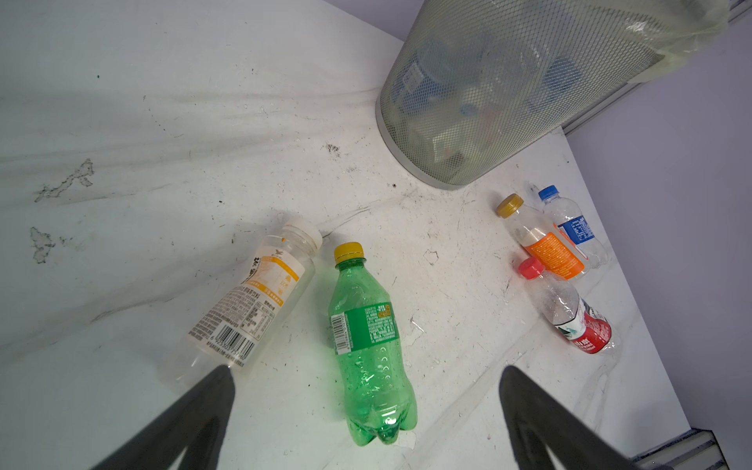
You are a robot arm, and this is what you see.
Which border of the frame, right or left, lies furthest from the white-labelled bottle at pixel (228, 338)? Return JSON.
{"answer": "right"}
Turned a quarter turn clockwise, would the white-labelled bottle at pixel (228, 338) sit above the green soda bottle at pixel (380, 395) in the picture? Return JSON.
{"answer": "yes"}
